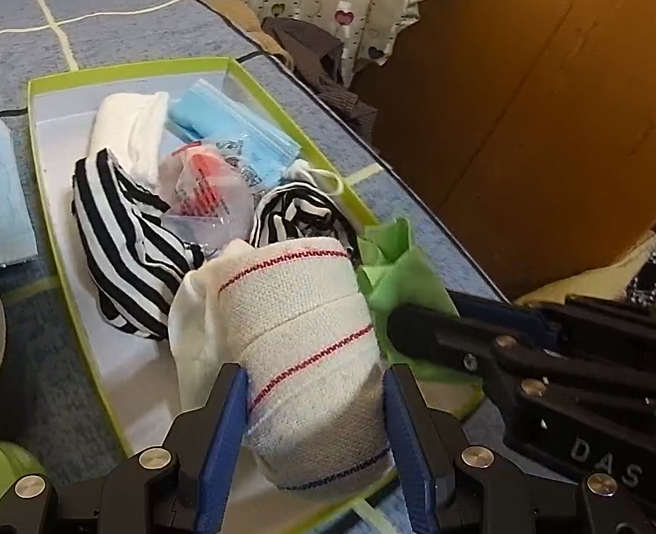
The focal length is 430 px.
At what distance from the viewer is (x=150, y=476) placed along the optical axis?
2.75 inches

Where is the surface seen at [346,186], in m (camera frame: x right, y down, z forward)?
(0.010, -0.044, 0.235)

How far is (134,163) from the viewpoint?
0.201 meters

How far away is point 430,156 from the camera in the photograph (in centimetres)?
102.5

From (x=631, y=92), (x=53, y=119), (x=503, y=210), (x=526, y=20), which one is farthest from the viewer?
(x=503, y=210)

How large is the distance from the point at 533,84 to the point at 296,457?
2.973 feet

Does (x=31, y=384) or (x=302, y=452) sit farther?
(x=31, y=384)

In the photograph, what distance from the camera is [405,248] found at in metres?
0.154

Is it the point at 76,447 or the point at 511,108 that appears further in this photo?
the point at 511,108

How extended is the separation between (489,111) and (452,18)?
23.3 cm

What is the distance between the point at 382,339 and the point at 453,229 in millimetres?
960

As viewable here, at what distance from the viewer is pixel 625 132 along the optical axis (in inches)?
26.12

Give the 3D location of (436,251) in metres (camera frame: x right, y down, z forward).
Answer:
(0.071, -0.010, 0.274)

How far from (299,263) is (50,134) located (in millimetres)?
208

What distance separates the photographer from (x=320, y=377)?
11.3cm

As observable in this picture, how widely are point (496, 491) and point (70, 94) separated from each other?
0.295 meters

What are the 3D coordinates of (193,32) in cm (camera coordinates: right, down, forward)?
(-12.6, -22.4, 35.0)

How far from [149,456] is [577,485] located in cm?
8.9

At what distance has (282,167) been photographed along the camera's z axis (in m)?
0.244

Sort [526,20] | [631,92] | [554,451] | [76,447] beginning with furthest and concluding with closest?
[526,20] → [631,92] → [76,447] → [554,451]

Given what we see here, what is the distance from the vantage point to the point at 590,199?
771mm

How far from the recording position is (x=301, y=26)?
2.711 feet
